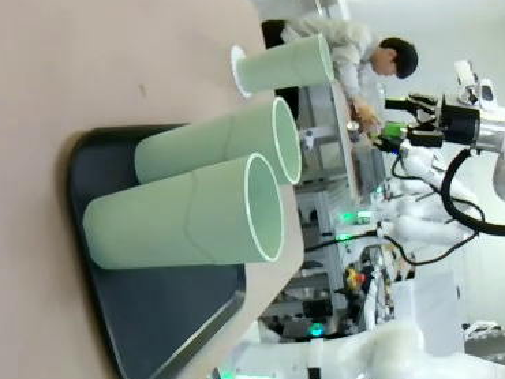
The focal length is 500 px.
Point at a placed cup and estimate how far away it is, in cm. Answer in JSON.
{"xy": [262, 130], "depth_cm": 43.7}
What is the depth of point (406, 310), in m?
2.411
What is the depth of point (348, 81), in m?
2.318
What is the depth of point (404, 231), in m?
2.219
